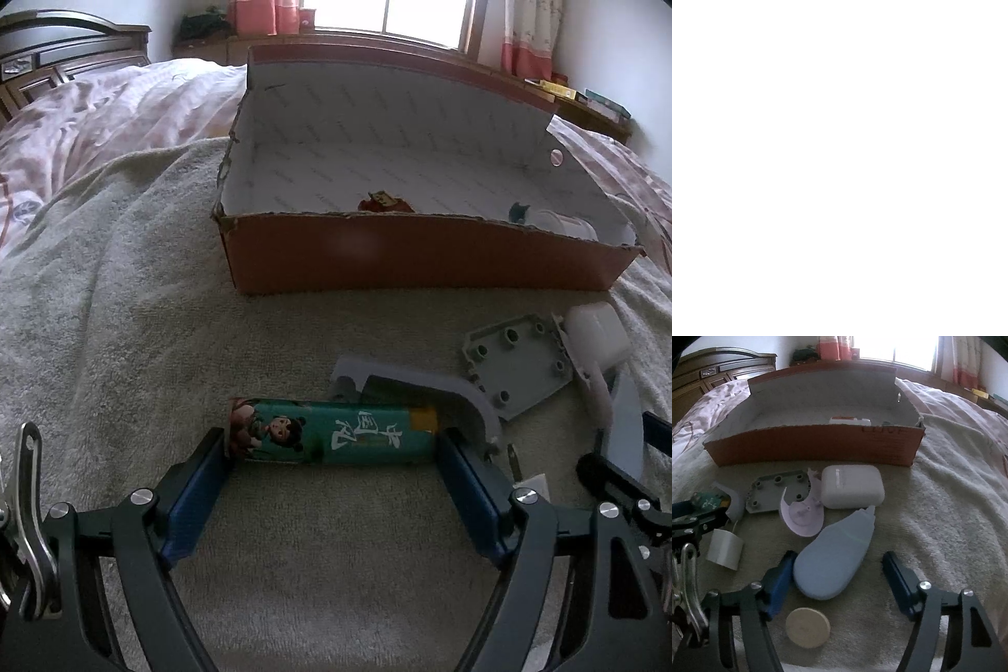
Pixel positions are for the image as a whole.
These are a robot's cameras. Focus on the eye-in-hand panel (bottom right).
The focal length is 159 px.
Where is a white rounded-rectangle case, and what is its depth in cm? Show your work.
Pixel: (851, 490)
Edge pixels: (821, 487), (883, 485)
Apparent span = √((883 − 821)² + (487 − 485)²) = 62 px
Actual span ≈ 5.2 cm
Depth = focal length × actual span ÷ apparent span = 159 × 5.2 ÷ 62 = 13.3 cm
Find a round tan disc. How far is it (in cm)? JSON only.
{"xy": [808, 626], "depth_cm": 8.4}
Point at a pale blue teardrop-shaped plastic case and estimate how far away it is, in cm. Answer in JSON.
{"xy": [831, 557], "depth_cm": 10.4}
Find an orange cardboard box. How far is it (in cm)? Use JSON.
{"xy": [819, 447], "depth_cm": 15.2}
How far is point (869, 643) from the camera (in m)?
0.084
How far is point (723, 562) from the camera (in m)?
0.095
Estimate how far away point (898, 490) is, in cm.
14.8
